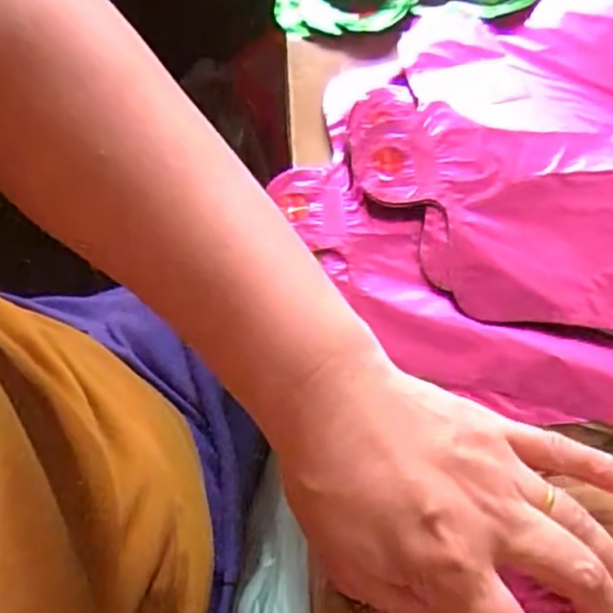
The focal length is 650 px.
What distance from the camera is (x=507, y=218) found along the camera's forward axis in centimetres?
29.9

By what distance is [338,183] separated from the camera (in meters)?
0.312

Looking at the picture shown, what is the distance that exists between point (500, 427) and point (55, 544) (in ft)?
0.599

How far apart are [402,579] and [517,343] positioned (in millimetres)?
115

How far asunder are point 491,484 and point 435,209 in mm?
129

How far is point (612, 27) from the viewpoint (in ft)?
1.125

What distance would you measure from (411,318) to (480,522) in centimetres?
9.6

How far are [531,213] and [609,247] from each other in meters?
0.039

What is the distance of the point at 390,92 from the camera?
328 millimetres

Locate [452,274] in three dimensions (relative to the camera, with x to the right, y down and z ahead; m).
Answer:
(0.067, -0.015, 0.293)

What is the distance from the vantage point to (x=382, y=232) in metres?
0.304

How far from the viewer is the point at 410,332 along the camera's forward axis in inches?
11.26

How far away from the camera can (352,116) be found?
1.062 feet

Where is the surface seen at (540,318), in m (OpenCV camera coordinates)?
(0.105, 0.005, 0.286)

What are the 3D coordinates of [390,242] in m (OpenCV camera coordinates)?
(0.040, -0.030, 0.302)

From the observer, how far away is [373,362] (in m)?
0.243

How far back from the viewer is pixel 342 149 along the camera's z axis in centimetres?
31.8
